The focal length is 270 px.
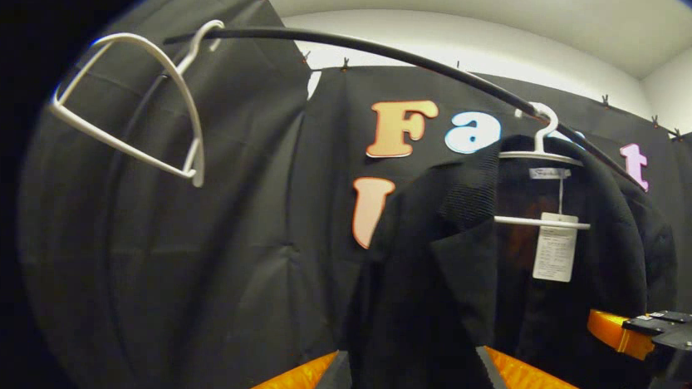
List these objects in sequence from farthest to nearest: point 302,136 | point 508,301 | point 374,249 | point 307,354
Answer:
point 302,136, point 307,354, point 374,249, point 508,301

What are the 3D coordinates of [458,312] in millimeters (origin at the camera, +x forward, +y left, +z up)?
(243, -119, -146)

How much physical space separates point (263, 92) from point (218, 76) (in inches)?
10.11

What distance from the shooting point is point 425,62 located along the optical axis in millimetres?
257

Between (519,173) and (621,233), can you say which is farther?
(519,173)

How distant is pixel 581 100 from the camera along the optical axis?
824 millimetres

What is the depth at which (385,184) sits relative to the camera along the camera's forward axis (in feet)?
3.063

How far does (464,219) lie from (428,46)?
160.4 cm

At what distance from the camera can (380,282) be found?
0.302 m

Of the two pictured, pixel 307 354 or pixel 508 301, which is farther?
pixel 307 354

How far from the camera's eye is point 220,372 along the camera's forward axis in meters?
0.614

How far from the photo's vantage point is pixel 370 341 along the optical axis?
28.4 cm

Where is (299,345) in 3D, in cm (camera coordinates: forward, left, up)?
(89.8, 22.6, -66.2)

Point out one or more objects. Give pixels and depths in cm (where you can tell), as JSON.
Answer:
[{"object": "black rail", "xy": [381, 48], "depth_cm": 25.2}, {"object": "empty white hanger", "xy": [130, 113]}, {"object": "black ribbed jacket", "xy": [454, 288], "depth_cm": 24.7}]

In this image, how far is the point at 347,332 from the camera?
0.319 m

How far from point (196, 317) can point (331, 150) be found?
86.2cm

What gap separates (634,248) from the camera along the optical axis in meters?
0.123

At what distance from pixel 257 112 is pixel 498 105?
905mm
